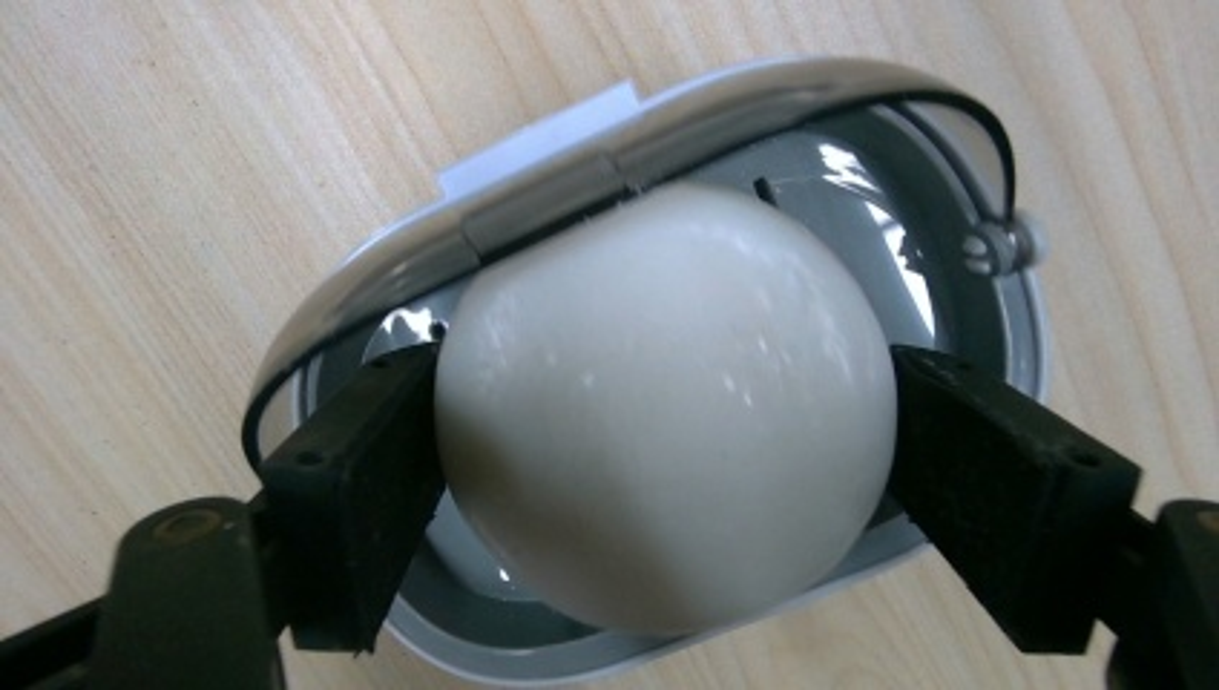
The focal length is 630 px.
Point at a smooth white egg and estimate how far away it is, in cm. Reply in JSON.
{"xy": [662, 418], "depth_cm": 6.9}
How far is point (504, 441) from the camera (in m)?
0.072
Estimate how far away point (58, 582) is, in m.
0.168
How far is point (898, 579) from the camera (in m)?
0.167
